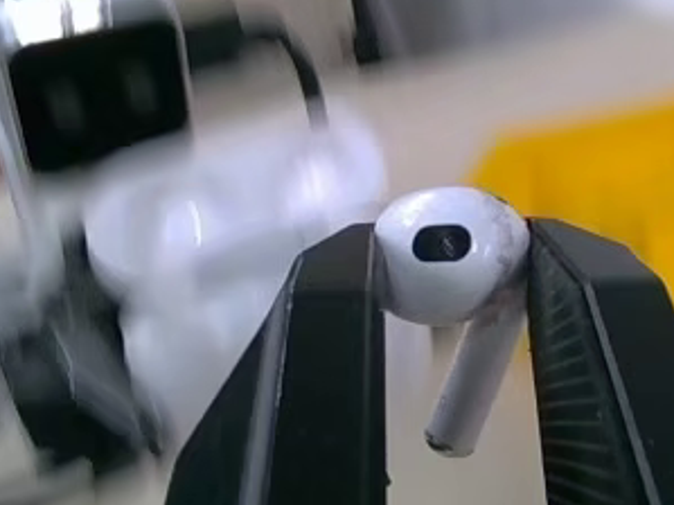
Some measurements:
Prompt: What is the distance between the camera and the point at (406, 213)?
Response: 0.100 m, roughly.

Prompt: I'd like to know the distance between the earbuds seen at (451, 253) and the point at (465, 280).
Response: Just about 0.004 m.

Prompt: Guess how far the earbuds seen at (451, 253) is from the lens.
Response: I'd say 0.099 m.

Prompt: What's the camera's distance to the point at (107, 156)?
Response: Roughly 0.223 m from the viewpoint.

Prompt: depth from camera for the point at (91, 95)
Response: I'd say 0.216 m.

